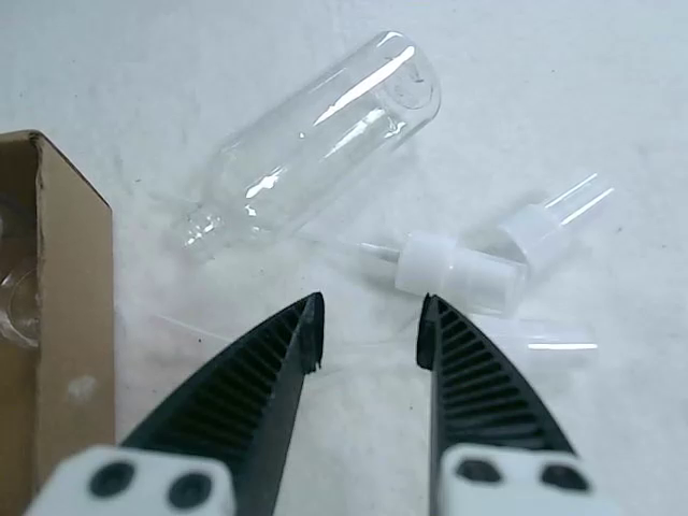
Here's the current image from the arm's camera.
[request] Let me know the depth of the spot at pixel [263, 468]. (in cm) Answer in a sentence.
[reply] In this image, the depth of the spot at pixel [263, 468] is roughly 9.0 cm.
[request] Say which is nearer to the lens: the spot at pixel [295, 384] or the spot at pixel [25, 399]. Answer in a sentence.
[reply] The spot at pixel [295, 384] and the spot at pixel [25, 399] differ in depth, and the closer of them is the spot at pixel [295, 384].
[request] what's the real distance the spot at pixel [263, 468] to the spot at pixel [273, 80]
(in cm) Answer in a sentence.
[reply] The distance from the spot at pixel [263, 468] to the spot at pixel [273, 80] is 18.8 cm.
